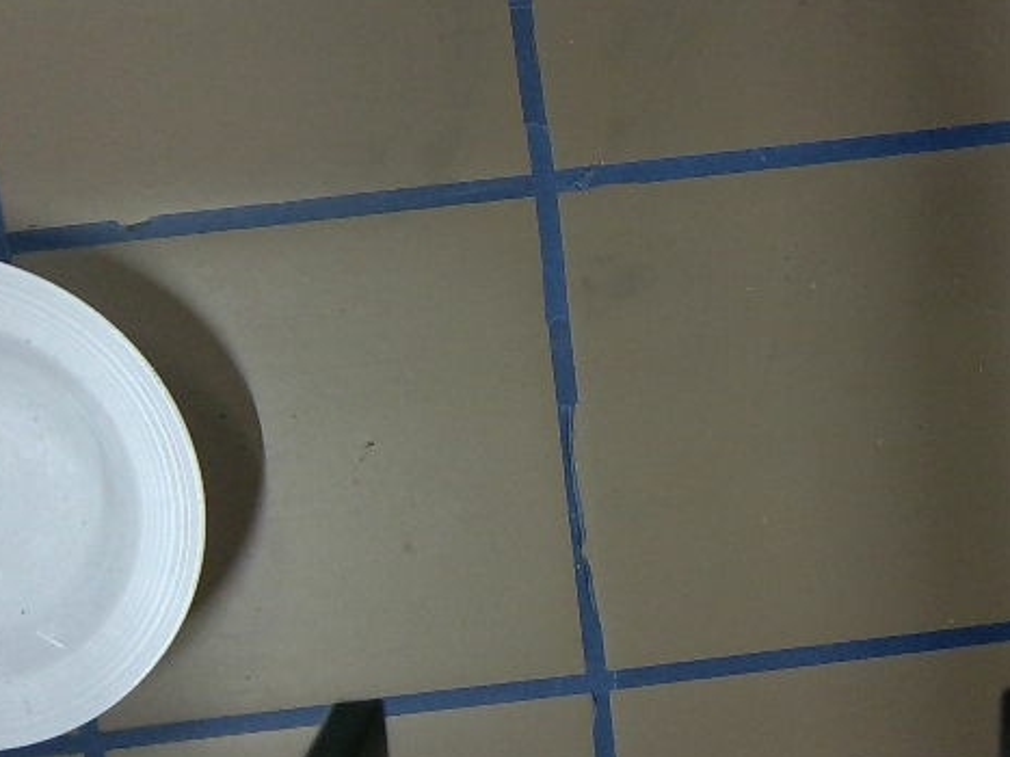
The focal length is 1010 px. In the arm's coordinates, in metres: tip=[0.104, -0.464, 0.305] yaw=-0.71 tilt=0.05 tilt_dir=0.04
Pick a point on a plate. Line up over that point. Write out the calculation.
Plate: pixel (57, 468)
Where the gripper would land: (615, 428)
Gap right in the picture ~ -0.256 m
Gap up in the picture ~ -0.010 m
Picture right, in the arm's axes = (cos(yaw), sin(yaw)) = (cos(-0.71), sin(-0.71)) = (0.758, -0.652)
Picture up, in the arm's axes = (-sin(yaw), cos(yaw)) = (0.652, 0.758)
Move = gap right * picture right + gap up * picture up = -0.256 * (0.758, -0.652) + (-0.010) * (0.652, 0.758) = (-0.201, 0.159) m
New position = tip + move = (0.104, -0.464) + (-0.201, 0.159) = (-0.097, -0.305) m
Length of the move = sqrt((-0.201)**2 + 0.159**2) = 0.256 m
Lined up already (within 0.02 m)? 0.256 >= 0.02, so no
